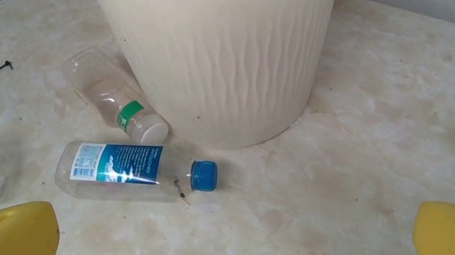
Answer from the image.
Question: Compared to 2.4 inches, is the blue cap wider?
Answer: No.

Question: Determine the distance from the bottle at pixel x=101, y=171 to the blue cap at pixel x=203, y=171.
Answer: Straight line: 4.0 inches.

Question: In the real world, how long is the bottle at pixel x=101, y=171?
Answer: 6.4 inches, roughly.

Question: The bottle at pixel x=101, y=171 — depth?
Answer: Depth: 14.2 inches.

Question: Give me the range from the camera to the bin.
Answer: Looks like 11.6 inches.

